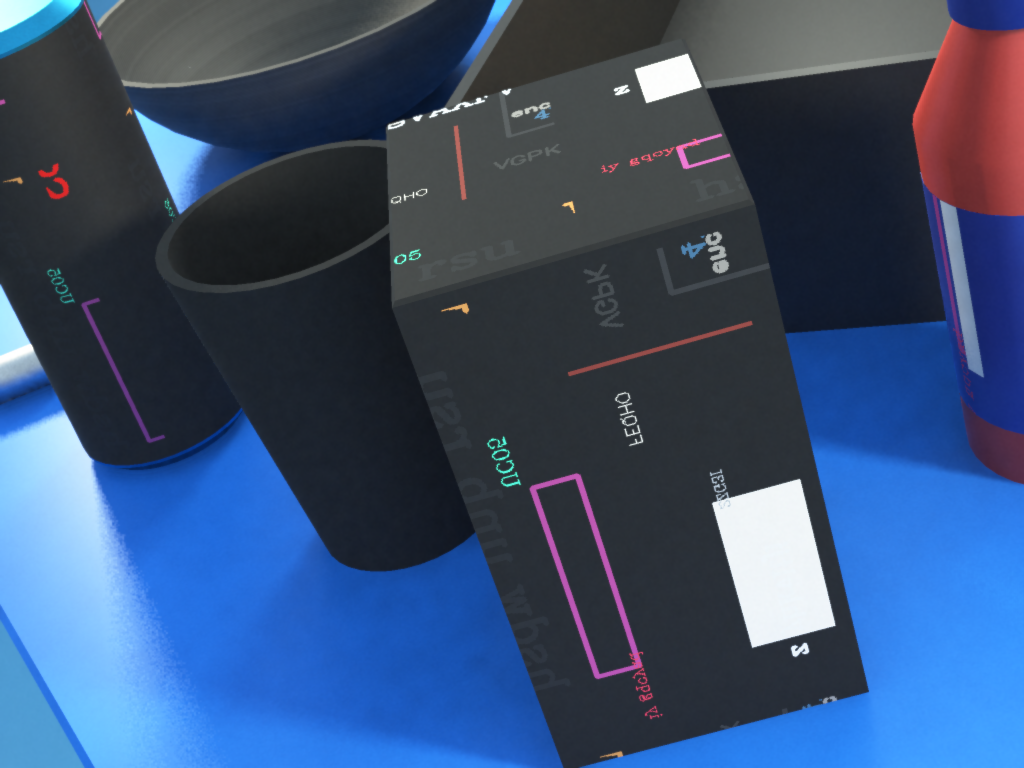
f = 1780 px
- Looking at this photo, is the cup seen at (320, 348) or the box seen at (620, 403) farther from where the picture was taken?
- the cup
- Tell me if the point at (311, 271) is nearer to the camera than 22 cm.
- no
- Looking at this photo, is the point at (360, 239) or the bowl seen at (293, 90) farther from where the picture was taken?
- the bowl seen at (293, 90)
- Does the gap between the lens and the point at (555, 437) exceed 50 cm?
- no
- Identify whichever of the point at (498, 431) and the point at (82, 422) lies farther from the camera.
- the point at (82, 422)
- In this image, is the point at (968, 709) over 15 cm away from the camera?
- yes
